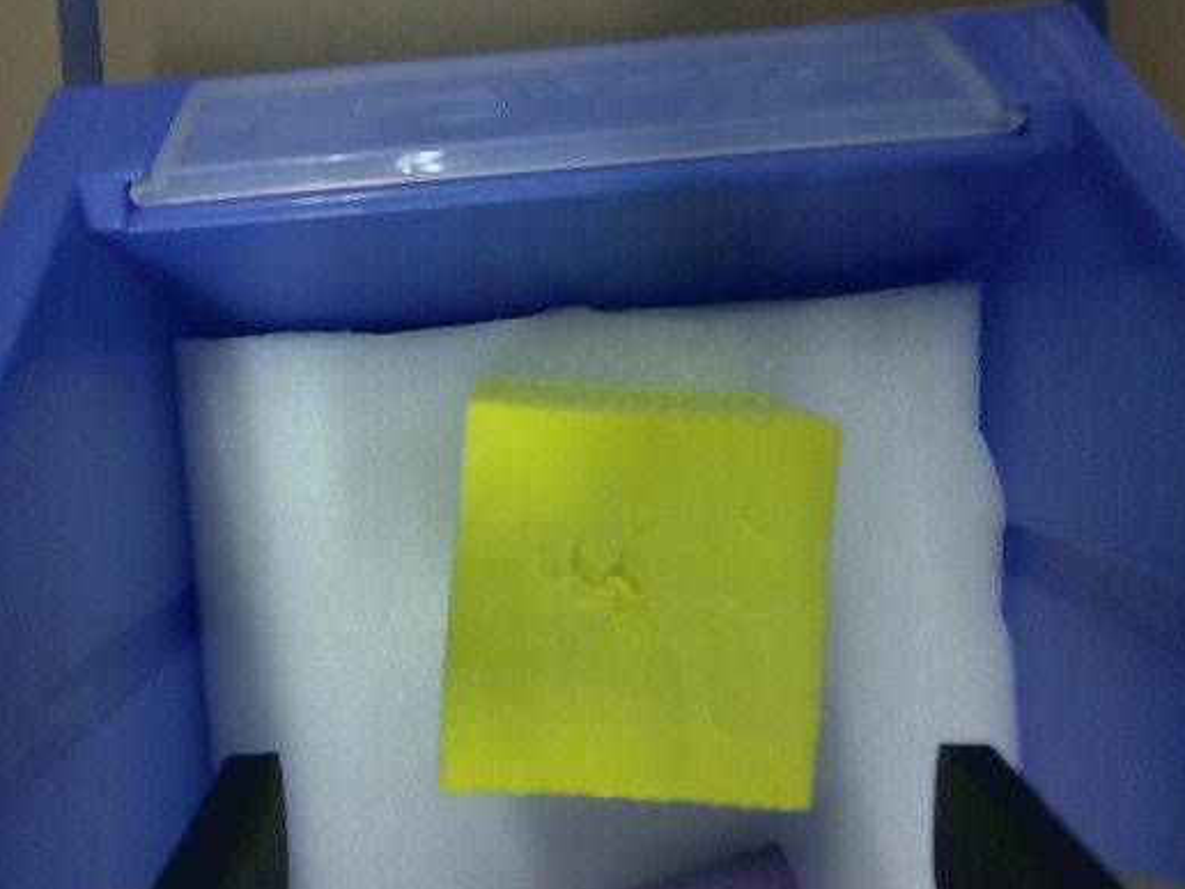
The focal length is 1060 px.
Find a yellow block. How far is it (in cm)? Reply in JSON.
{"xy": [641, 586], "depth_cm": 16.3}
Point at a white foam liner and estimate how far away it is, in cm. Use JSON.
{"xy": [315, 600], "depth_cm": 22.7}
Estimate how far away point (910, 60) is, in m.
0.20
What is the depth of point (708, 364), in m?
0.22
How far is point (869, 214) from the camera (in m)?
0.20
